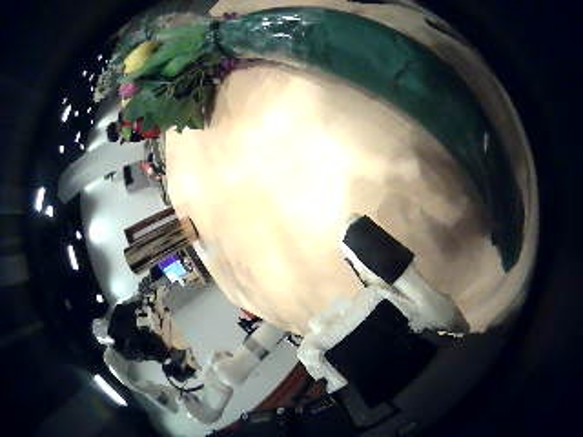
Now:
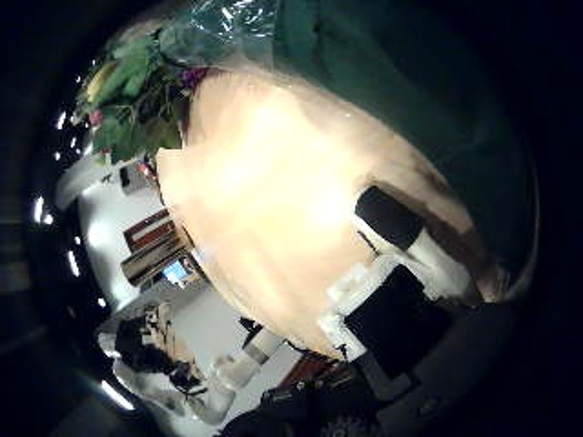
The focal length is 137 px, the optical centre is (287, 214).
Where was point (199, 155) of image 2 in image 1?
[220, 137]
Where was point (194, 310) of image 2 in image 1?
[192, 310]
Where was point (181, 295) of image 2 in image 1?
[180, 295]
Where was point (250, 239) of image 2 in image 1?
[262, 207]
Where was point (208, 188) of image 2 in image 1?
[226, 166]
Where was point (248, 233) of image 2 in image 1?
[261, 202]
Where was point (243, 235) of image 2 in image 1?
[255, 206]
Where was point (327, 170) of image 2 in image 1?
[329, 132]
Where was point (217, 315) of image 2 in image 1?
[216, 316]
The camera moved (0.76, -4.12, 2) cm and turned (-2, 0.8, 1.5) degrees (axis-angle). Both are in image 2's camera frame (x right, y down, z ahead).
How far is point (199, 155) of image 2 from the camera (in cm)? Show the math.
In image 1: (220, 137)
Lens distortion: too large to triangulate
Depth ≈ 14.0 cm
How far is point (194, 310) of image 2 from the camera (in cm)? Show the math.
In image 1: (192, 310)
Lens distortion: too large to triangulate
Depth ≈ 210.0 cm
